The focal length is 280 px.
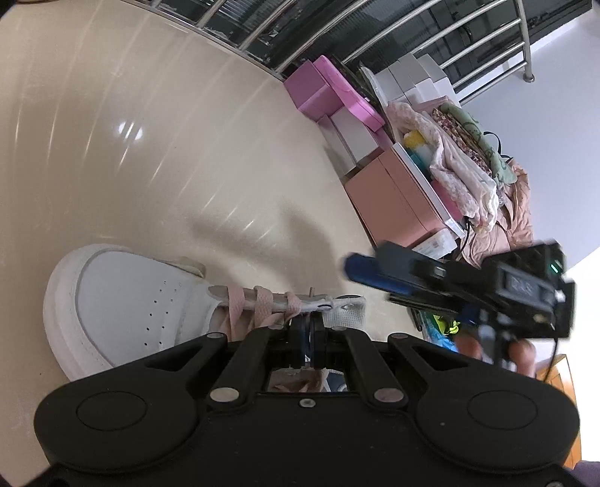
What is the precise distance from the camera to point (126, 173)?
0.635ft

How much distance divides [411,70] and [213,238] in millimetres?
718

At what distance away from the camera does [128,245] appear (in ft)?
0.56

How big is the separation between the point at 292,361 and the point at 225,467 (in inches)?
2.33

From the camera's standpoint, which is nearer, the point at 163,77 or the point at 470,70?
the point at 163,77

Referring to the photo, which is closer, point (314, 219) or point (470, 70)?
point (314, 219)

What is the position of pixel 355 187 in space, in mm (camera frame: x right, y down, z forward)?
(95, -114, 543)

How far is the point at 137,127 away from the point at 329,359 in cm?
27.4

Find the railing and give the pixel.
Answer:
[375,41]

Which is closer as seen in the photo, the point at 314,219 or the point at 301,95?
the point at 314,219

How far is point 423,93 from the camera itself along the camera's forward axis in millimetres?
609

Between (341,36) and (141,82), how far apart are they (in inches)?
23.60

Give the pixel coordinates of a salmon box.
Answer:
(394, 195)

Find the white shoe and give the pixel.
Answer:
(123, 296)

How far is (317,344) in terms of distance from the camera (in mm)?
98

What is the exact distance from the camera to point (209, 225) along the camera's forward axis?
0.24m

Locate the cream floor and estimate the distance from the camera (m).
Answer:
(168, 131), 0.257 m

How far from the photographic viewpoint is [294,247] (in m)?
0.32

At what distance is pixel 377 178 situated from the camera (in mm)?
514

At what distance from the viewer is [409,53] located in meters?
0.64

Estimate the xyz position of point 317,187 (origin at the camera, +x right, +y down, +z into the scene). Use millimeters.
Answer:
(16, -96, 459)
